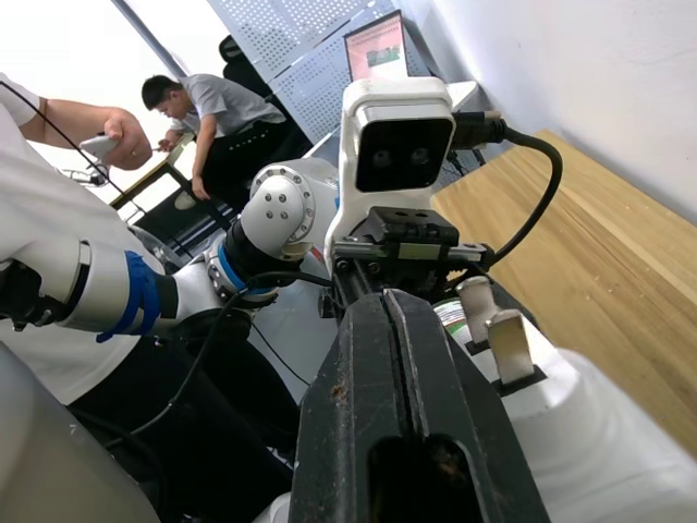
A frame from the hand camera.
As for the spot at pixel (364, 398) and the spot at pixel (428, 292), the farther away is the spot at pixel (428, 292).
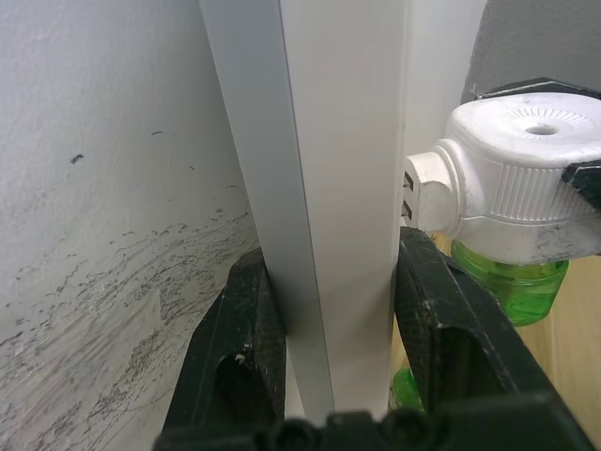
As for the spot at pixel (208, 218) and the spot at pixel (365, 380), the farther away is the spot at pixel (208, 218).
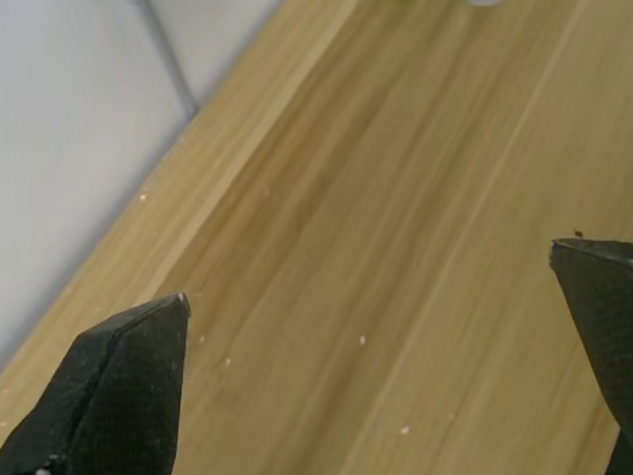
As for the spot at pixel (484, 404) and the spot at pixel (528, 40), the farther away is the spot at pixel (528, 40).
